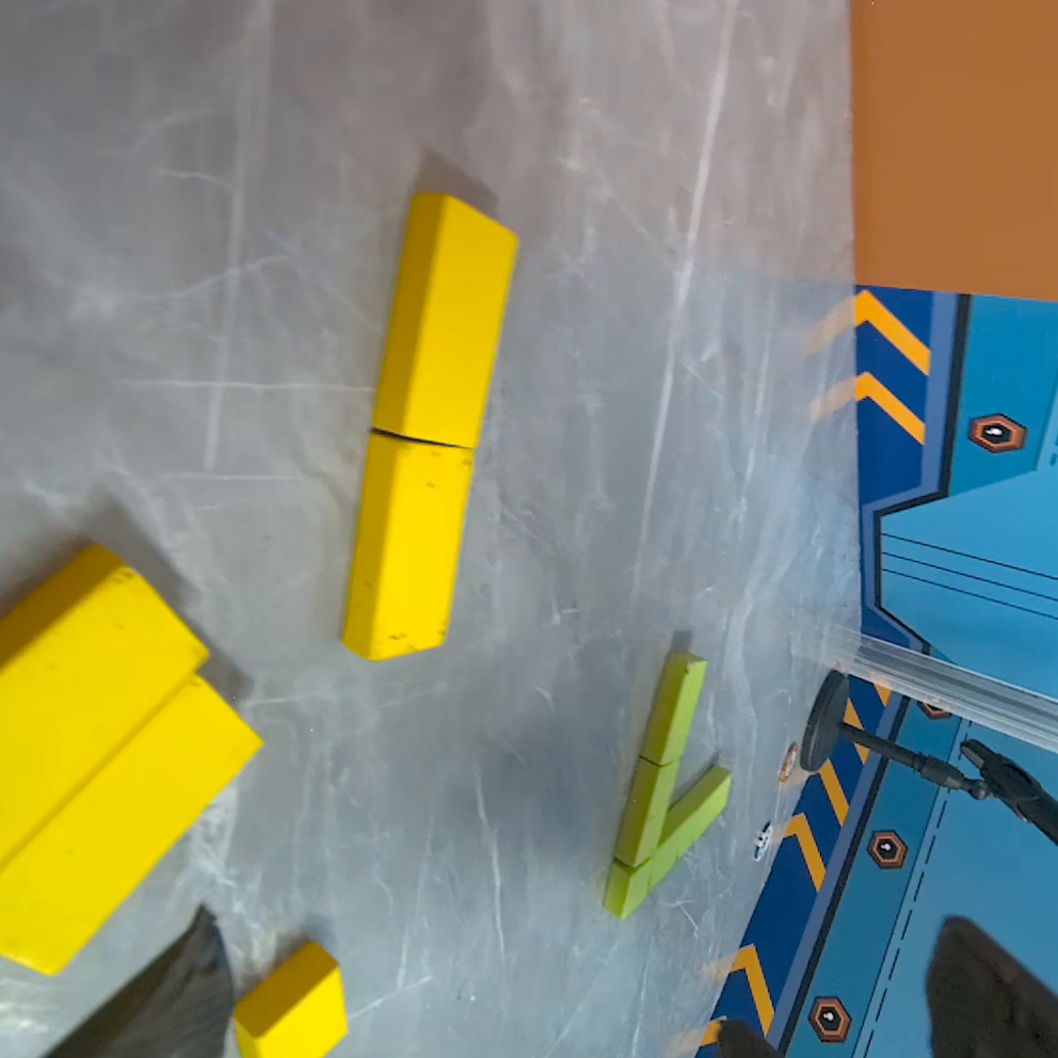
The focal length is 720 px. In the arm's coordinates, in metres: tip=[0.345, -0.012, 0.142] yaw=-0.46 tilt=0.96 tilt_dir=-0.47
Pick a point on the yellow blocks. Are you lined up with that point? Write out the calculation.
Yellow blocks: pixel (26, 758)
Going straight down, the gripper lands at: (154, 663)
Offset right in the image ≈ -0.026 m
Offset up in the image ≈ -0.006 m
Image right, in the arm's axes = (cos(yaw), sin(yaw)) = (cos(-0.46), sin(-0.46)) = (0.896, -0.444)
Image up, in the arm's axes = (-sin(yaw), cos(yaw)) = (0.444, 0.896)
Move = offset right × image right + offset up × image up = -0.026 × (0.896, -0.444) + (-0.006) × (0.444, 0.896) = (-0.026, 0.006) m
Target = tip + move = (0.345, -0.012) + (-0.026, 0.006) = (0.319, -0.006) m
Length of the move = √((-0.026)² + 0.006²) = 0.027 m
Lined up (within 0.02 m)? 0.027 ≥ 0.02, so no
